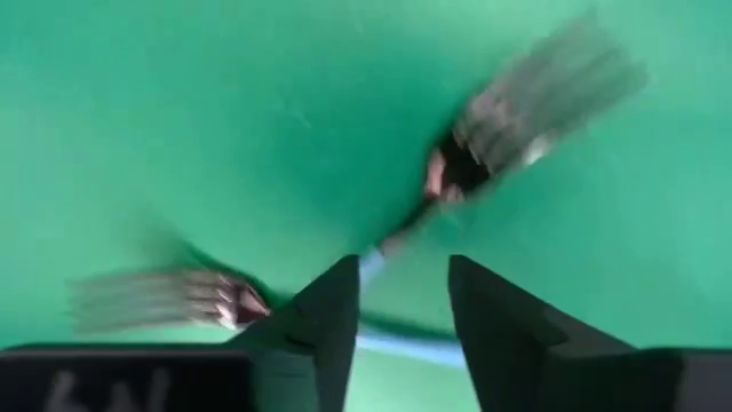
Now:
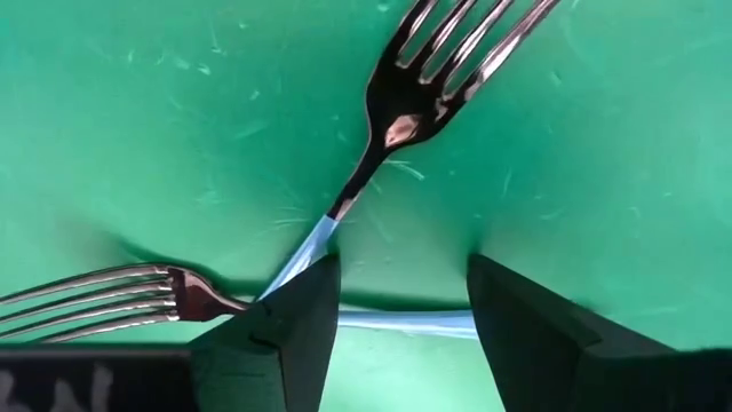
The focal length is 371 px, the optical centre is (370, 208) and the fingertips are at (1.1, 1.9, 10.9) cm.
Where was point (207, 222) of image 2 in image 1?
[267, 239]
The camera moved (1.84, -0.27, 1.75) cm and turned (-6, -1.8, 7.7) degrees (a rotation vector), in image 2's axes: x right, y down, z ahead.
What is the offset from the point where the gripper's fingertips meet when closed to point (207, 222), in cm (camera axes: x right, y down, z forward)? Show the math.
Same point in image 1: (267, 239)
Lens distortion: small
With the camera's turn undone = (267, 239) rotated by (6, 1.8, -7.7) degrees = (282, 213)
Shift in x = 282 - 207 = 75 px
Pixels from centre = 282 - 370 = -88 px
Depth = (focal length * move right - pixels from centre * move ahead) / shift = (371 * 1.84 - (-88) * 1.75) / 75 = (682.64 - (-154)) / 75 = 836.64 / 75 = 11.2 cm
Right of the camera = (x - centre x) * depth / focal length = (207 - 370) * 11.2 / 371 = -4.9 cm
Down from the camera = (y - centre y) * depth / focal length = (222 - 208) * 11.2 / 371 = 0.4 cm
Offset = (right, down, depth) - fingertips = (-4.9, 0.4, 11.2) - (1.1, 1.9, 10.9) = (-6.0, -1.5, 0.3) cm
Between the fingers? no
